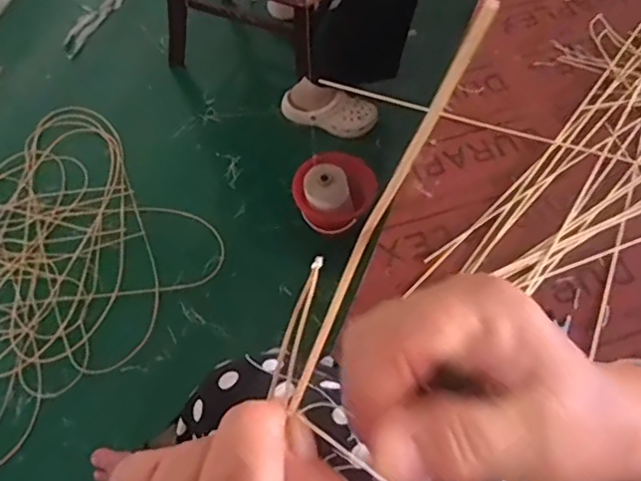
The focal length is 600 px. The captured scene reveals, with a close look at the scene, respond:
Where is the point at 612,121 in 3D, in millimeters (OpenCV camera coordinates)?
(369, -151, 772)

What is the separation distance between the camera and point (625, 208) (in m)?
0.71

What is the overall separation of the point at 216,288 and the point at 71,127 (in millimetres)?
657

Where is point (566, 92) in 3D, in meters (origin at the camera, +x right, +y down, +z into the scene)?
(0.329, -0.200, 0.811)

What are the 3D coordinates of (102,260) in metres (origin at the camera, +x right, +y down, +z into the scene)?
(-0.533, 0.047, 1.423)

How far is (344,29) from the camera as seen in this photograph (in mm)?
1513

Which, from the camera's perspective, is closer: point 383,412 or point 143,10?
point 383,412

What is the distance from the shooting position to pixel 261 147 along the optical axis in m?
1.60

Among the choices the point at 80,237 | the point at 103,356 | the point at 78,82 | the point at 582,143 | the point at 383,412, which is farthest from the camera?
the point at 78,82

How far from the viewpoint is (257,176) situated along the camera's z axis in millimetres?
1572

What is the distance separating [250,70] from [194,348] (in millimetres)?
1016

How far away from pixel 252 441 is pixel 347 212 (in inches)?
48.86

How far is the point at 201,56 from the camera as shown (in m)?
1.77

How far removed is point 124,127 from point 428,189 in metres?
1.28

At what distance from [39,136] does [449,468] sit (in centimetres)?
169.1

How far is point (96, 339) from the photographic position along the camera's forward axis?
1.33m

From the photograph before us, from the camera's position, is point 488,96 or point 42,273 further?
point 42,273

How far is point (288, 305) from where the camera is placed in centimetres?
145.2

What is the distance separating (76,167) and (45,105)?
0.38 meters

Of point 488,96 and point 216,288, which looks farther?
point 216,288

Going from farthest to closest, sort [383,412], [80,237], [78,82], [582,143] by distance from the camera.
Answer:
1. [78,82]
2. [80,237]
3. [582,143]
4. [383,412]

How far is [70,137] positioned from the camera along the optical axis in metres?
1.62

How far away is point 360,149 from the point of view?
5.148 feet
